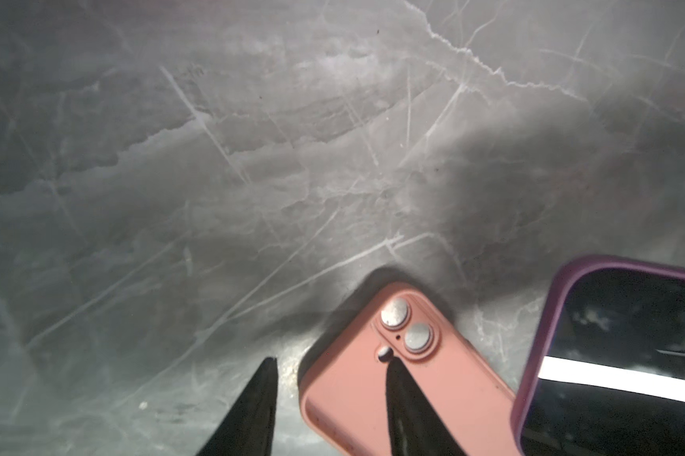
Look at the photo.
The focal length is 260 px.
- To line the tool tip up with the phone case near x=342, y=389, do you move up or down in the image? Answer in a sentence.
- To line up on the phone case near x=342, y=389, the camera view shows the gripper should go down.
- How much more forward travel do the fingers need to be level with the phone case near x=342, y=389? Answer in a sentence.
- Projected onto the approach axis, the distance from the fingertips to the phone case near x=342, y=389 comes to 1.8 centimetres.
